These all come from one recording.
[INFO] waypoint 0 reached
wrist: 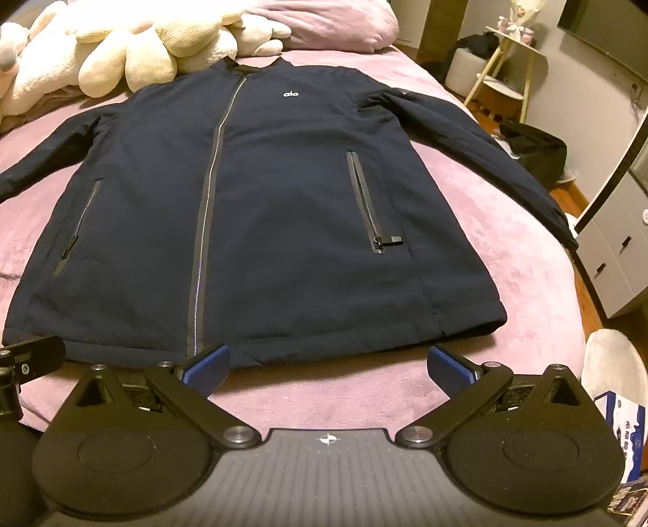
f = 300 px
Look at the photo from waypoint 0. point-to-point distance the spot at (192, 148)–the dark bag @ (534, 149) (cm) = 188.0
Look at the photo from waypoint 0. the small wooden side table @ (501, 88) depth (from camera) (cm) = 155.9
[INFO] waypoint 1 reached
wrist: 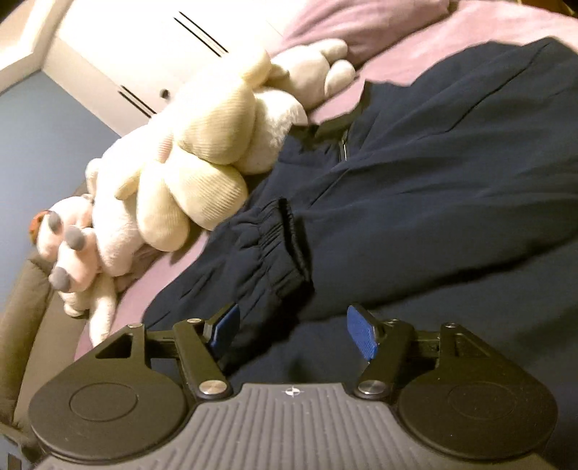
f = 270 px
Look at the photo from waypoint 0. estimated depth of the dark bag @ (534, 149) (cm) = 140.8
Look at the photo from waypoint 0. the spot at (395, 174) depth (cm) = 31.1
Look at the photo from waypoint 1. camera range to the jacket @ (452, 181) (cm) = 16.0
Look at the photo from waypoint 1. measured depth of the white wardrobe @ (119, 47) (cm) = 131.8
